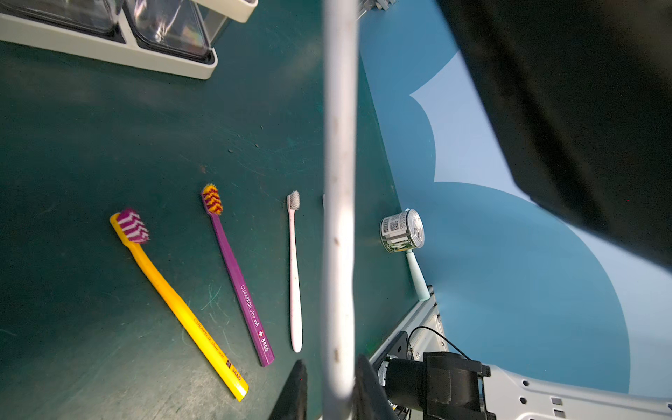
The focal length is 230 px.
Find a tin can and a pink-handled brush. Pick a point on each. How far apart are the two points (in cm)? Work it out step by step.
Tin can: pixel (402, 231), depth ~ 44.6 cm
Pink-handled brush: pixel (208, 196), depth ~ 22.0 cm
Difference across the image ~ 25.3 cm
Depth difference = 44.6 - 22.0 = 22.6 cm
Straight-line distance = sqrt(difference across the image**2 + depth difference**2) = sqrt(25.3**2 + 22.6**2) = 33.9 cm
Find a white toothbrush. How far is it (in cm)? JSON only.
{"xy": [292, 198], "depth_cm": 30.3}
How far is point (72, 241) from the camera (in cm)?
15.8
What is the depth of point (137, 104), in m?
0.202
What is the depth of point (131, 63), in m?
0.199
